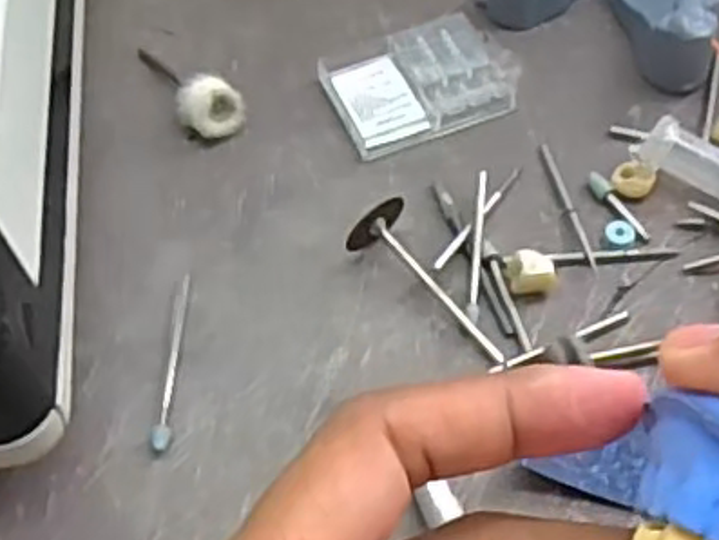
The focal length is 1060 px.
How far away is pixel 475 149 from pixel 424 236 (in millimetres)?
31

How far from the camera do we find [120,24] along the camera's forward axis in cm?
30.5

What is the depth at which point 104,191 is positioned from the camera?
0.897 ft

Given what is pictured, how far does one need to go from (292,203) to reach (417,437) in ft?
0.38

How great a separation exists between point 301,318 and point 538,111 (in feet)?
0.29

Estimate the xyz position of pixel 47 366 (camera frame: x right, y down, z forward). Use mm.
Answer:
(-60, 19, 208)

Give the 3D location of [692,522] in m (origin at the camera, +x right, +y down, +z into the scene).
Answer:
(0.046, 0.035, 0.143)

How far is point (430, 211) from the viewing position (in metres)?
0.26

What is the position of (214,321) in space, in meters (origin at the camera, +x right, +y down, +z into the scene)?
(-0.034, 0.012, 0.249)

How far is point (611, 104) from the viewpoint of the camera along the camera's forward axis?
0.28 m

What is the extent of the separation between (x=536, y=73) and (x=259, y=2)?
8.3 centimetres

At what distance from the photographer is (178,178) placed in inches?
10.78

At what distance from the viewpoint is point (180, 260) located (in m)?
0.26

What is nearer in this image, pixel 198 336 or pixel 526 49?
pixel 198 336

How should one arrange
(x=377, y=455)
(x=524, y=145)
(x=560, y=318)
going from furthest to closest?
(x=524, y=145) > (x=560, y=318) > (x=377, y=455)

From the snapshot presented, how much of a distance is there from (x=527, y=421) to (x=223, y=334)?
10.1 centimetres

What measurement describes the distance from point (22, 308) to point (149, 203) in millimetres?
74

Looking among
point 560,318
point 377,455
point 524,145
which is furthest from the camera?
point 524,145

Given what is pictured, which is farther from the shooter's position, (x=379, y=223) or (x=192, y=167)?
(x=192, y=167)

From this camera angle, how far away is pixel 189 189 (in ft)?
0.89

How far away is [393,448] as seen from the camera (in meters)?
0.16

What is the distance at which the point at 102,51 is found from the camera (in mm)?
298
